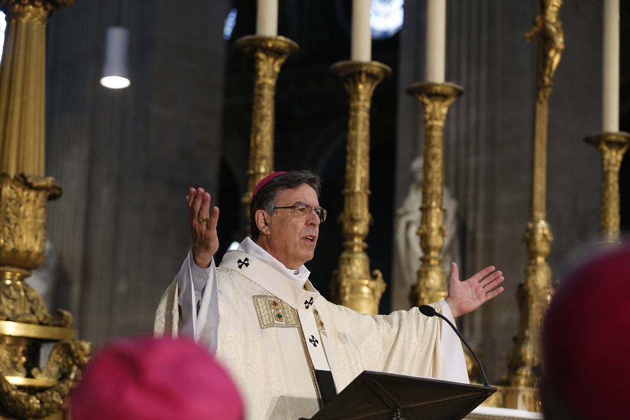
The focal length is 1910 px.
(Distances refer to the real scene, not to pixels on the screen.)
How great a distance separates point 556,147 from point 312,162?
19.2 meters

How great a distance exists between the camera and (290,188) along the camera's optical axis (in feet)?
24.1

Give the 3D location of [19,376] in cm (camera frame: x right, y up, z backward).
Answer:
(-108, -61, -700)

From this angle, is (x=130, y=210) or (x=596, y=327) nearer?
(x=596, y=327)

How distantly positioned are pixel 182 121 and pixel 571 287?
21.1 meters

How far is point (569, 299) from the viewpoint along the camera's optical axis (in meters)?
1.35

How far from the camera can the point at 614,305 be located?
1.33m

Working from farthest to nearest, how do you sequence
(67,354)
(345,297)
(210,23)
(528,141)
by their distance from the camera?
(210,23), (528,141), (345,297), (67,354)

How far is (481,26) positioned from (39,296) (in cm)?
1278

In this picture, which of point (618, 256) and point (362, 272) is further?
point (362, 272)

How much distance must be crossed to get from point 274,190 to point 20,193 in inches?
40.0

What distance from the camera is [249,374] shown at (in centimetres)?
640

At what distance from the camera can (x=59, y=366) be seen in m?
7.26

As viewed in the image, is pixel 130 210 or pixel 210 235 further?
pixel 130 210

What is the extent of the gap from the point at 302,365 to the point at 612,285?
5.46 metres

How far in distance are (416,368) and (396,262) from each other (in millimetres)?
11281

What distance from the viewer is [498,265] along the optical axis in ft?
61.7

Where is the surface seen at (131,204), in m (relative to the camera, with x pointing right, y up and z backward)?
(-2.05, 0.06, -21.39)

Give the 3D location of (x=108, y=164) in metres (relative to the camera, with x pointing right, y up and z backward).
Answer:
(-2.32, 0.51, -21.47)

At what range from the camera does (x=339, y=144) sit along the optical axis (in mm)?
38719

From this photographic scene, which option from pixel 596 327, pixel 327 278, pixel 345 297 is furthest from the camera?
pixel 327 278

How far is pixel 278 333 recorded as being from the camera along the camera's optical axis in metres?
6.80

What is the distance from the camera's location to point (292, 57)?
125 ft
